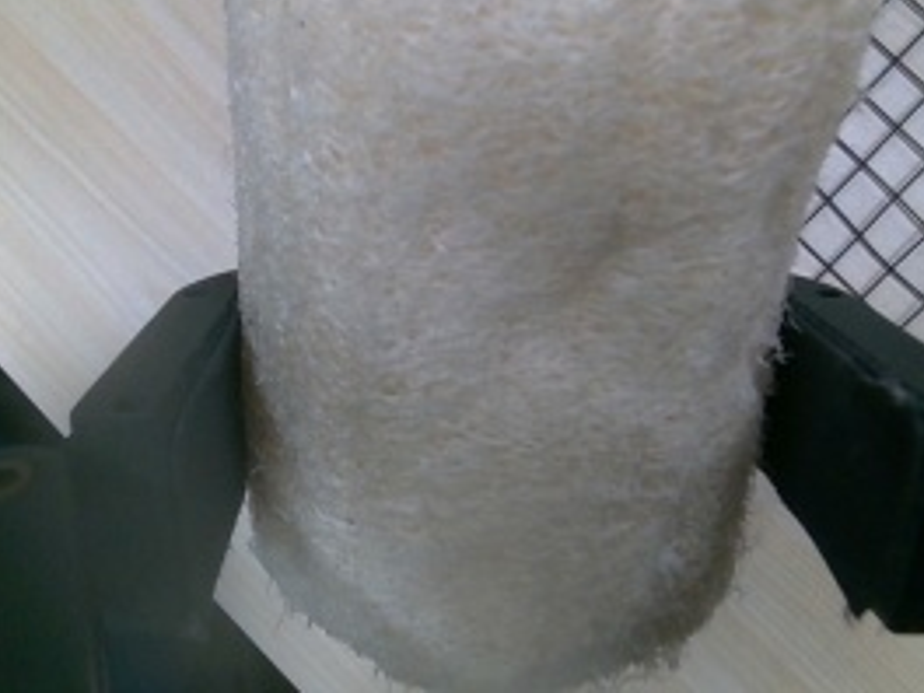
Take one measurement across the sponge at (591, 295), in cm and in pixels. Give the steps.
True size: about 5.3 cm
Opposite edges: (239, 292), (782, 298)
Size in the image = sqrt((782 - 239)^2 + (298 - 292)^2) = 543 px
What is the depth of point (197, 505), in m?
0.07
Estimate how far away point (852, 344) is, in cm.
7.7
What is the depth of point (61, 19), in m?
0.28
